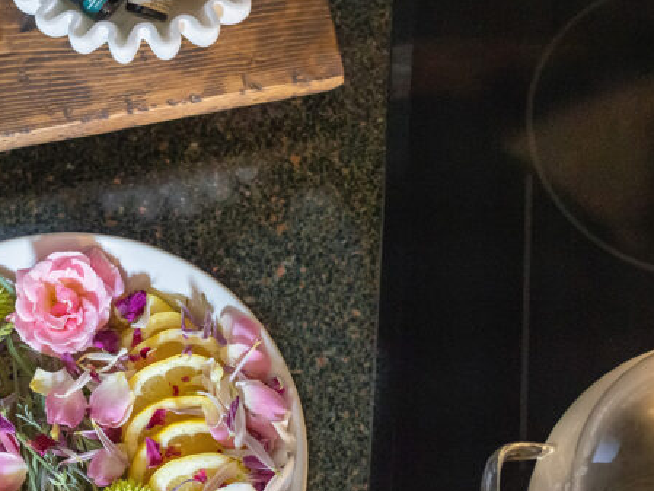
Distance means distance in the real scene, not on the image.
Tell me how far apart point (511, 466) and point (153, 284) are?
0.26 metres

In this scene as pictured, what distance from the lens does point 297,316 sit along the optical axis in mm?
807

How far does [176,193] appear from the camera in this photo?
830 millimetres

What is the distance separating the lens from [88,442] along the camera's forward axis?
724mm

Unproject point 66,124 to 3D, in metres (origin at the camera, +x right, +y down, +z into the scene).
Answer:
(-0.18, -0.08, 0.78)

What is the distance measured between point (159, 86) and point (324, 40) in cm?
12

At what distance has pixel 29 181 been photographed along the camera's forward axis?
824mm

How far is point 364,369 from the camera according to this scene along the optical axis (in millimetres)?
801

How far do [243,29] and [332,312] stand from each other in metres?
0.20

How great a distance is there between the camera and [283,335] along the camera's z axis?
80 cm

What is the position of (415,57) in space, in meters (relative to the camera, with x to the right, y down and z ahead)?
(0.07, -0.14, 0.87)

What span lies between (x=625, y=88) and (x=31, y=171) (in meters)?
0.44

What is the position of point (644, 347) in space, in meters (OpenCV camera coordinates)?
(0.21, 0.07, 0.79)

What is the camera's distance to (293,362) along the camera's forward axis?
80 centimetres

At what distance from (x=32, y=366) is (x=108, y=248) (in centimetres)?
9

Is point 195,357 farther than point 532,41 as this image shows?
No

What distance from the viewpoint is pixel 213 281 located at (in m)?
0.75

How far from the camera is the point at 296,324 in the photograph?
805 mm

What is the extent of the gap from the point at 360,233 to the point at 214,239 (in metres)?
0.10
